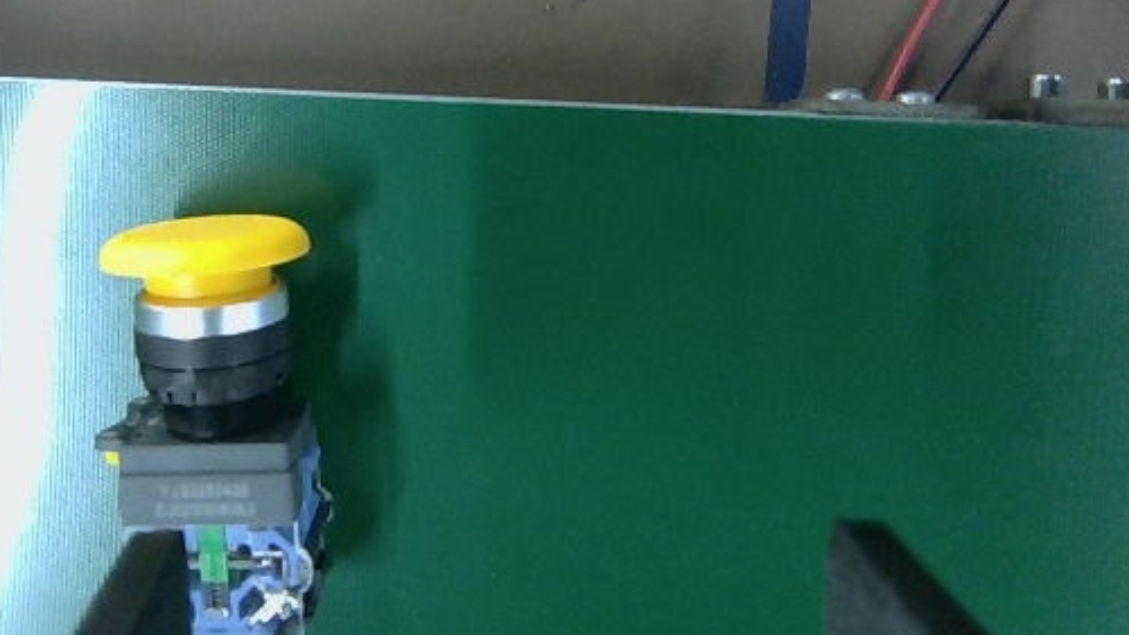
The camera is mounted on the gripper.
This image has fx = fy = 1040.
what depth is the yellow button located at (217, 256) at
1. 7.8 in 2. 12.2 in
1
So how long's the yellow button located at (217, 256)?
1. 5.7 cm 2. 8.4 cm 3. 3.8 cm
3
